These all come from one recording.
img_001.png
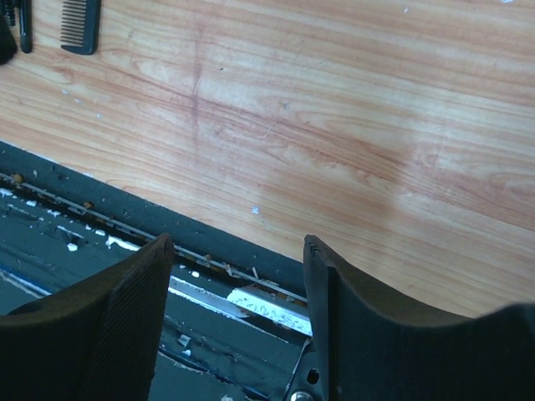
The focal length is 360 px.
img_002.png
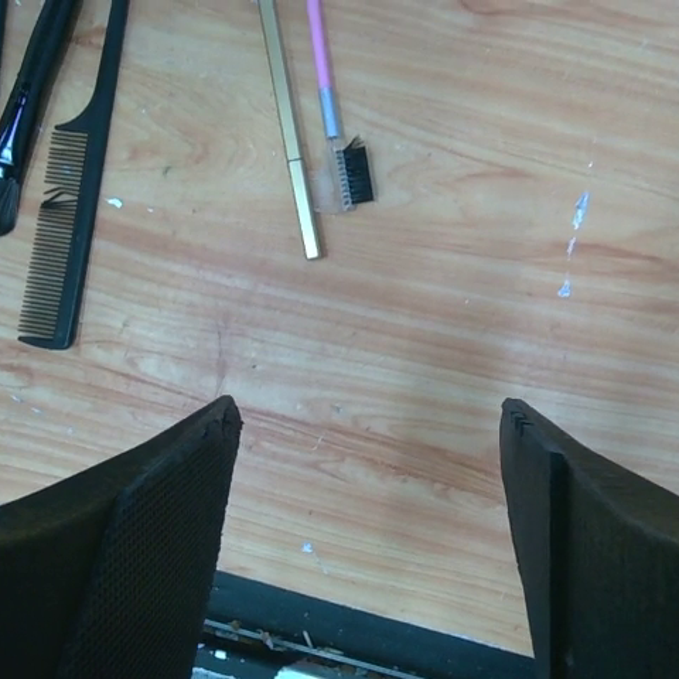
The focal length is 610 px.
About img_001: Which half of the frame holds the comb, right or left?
Left.
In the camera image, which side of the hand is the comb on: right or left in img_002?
Left.
